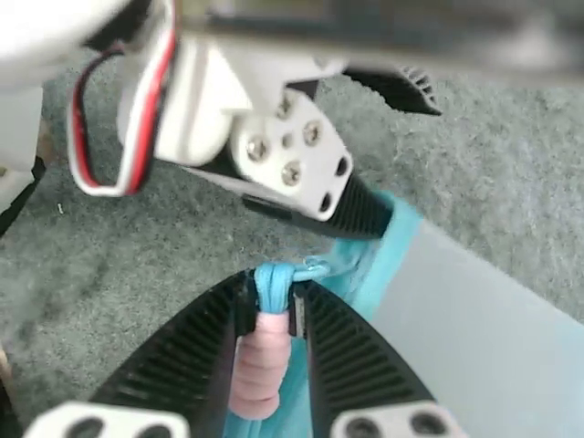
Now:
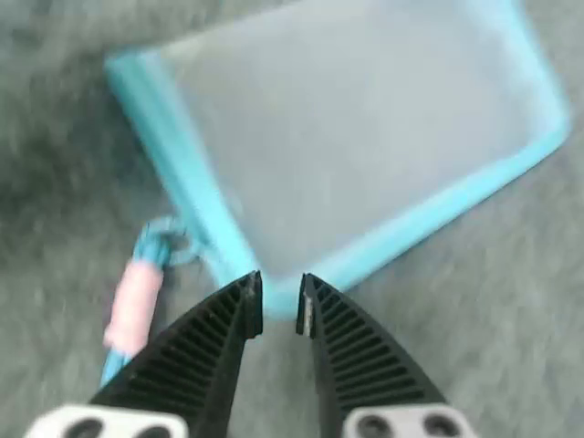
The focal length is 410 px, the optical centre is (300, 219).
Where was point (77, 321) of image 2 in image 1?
[254, 252]
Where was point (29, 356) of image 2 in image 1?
[219, 267]
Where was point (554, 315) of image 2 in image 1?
out of view
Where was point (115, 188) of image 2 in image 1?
hidden
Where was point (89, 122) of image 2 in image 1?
hidden
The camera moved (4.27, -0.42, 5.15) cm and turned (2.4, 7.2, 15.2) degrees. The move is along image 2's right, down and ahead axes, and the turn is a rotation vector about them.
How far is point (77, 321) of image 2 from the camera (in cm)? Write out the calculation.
Same point in image 1: (254, 252)
Lens distortion: small
With the camera's turn undone = (254, 252) rotated by (-2.4, -7.2, -15.2) degrees = (214, 288)
Disparity in x = 214 - 77 = 137 px
Pixels from centre = 214 - 300 = -86 px
Depth = (focal length * move right - pixels from centre * move ahead) / disparity = (410 * 4.27 - (-86) * 5.15) / 137 = (1750.7 - (-442.9)) / 137 = 2193.6 / 137 = 16.0 cm
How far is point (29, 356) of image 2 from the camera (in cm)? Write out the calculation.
Same point in image 1: (219, 267)
Lens distortion: small
With the camera's turn undone = (219, 267) rotated by (-2.4, -7.2, -15.2) degrees = (182, 313)
Disparity in x = 182 - 29 = 153 px
Pixels from centre = 182 - 300 = -118 px
Depth = (focal length * move right - pixels from centre * move ahead) / disparity = (410 * 4.27 - (-118) * 5.15) / 153 = (1750.7 - (-607.7)) / 153 = 2358.4 / 153 = 15.4 cm
